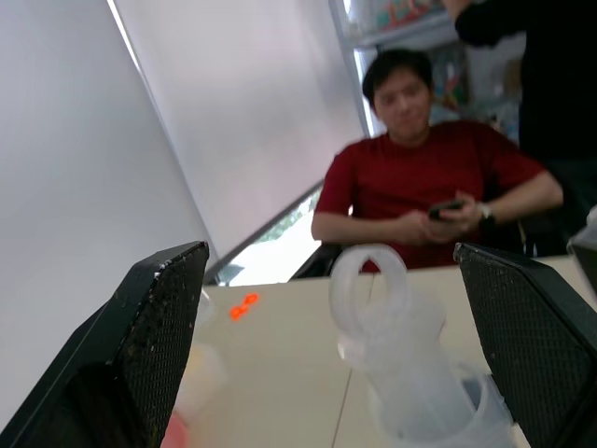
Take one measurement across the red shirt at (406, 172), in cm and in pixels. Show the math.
Actual size: about 52.8 cm
Endpoints: (323, 190), (518, 149)
Size in pixels = sqrt((518 - 323)^2 + (190 - 149)^2) = 199 px
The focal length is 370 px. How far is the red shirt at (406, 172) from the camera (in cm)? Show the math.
Distance from the camera = focal length * actual size / size in pixels = 370 * 52.8 / 199 = 98.2 cm
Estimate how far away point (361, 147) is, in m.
1.078
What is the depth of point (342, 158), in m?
1.091
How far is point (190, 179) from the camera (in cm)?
98.1
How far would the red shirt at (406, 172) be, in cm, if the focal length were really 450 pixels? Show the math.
Distance from the camera = focal length * actual size / size in pixels = 450 * 52.8 / 199 = 119.4 cm
